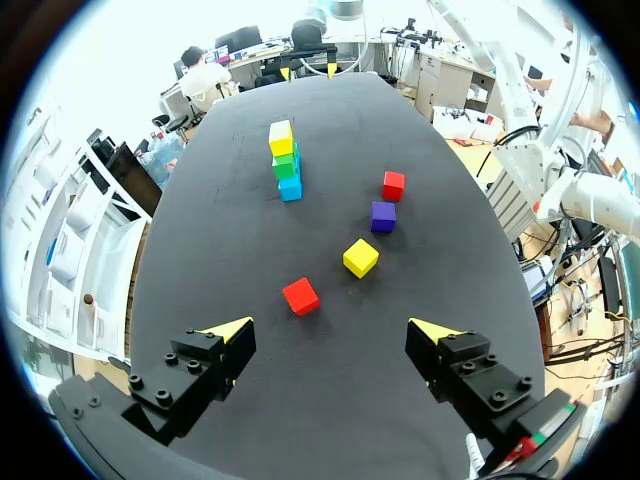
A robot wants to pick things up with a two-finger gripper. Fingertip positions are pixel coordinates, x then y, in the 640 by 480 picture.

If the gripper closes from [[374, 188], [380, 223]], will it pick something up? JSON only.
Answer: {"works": false, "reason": "finger_hits_object"}

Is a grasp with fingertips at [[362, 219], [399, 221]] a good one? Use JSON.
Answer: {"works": true}

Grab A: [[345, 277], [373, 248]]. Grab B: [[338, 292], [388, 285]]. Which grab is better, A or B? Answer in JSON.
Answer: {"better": "A", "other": "misses"}

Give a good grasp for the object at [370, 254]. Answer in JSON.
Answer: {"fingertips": [[338, 244], [384, 279]]}

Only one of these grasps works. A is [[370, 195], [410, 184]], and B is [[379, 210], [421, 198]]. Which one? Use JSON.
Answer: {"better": "A", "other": "slips"}

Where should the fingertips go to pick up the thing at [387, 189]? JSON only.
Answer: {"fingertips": [[375, 187], [407, 193]]}

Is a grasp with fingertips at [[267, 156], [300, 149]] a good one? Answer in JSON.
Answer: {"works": true}

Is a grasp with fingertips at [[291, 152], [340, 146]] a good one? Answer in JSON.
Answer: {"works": false, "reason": "finger_hits_object"}

